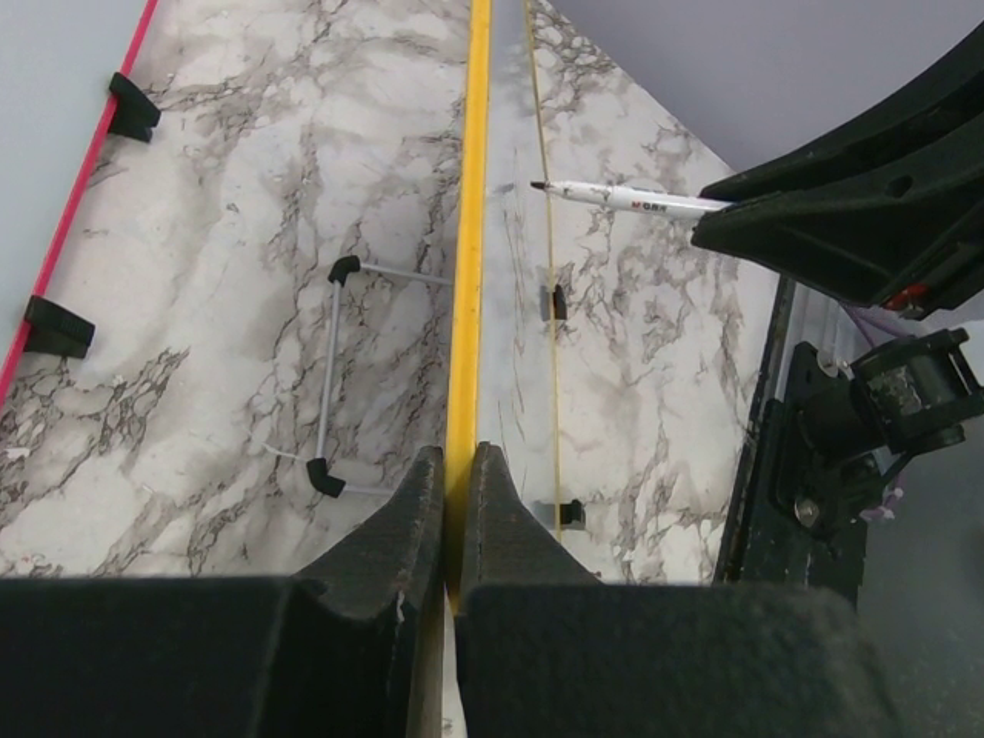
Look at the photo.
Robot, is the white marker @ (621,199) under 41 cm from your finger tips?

Yes

